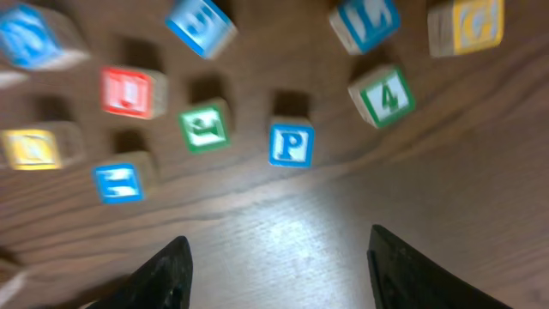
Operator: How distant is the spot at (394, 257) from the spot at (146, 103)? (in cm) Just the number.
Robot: 17.5
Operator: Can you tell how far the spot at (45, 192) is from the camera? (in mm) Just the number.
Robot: 241
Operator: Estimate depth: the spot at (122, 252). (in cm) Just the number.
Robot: 25.9
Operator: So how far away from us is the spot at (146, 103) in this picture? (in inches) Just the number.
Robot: 7.4
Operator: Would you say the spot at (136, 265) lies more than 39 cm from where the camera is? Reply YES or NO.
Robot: NO
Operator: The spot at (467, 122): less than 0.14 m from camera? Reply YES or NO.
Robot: NO
